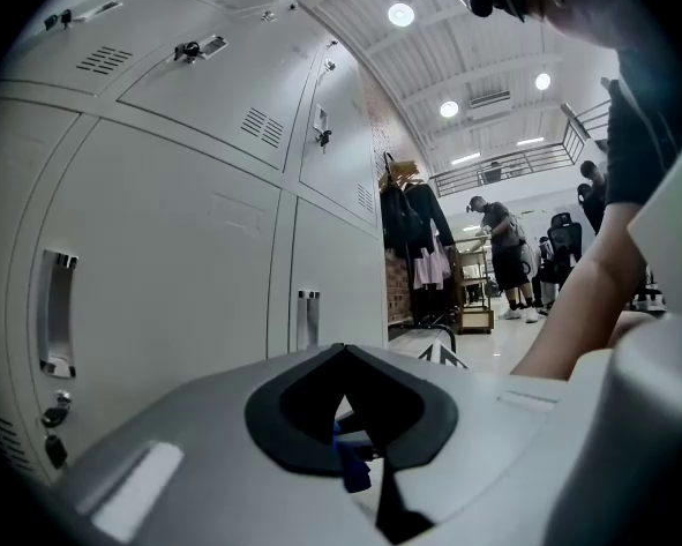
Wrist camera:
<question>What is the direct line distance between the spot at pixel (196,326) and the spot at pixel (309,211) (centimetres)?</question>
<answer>~22.2 cm</answer>
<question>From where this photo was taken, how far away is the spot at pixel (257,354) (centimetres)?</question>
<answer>~18.4 cm</answer>
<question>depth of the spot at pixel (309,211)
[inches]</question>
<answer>~10.8 in</answer>
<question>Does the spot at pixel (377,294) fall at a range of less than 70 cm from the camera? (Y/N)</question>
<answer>Y</answer>
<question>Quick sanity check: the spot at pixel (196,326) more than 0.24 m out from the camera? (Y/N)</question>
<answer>N</answer>
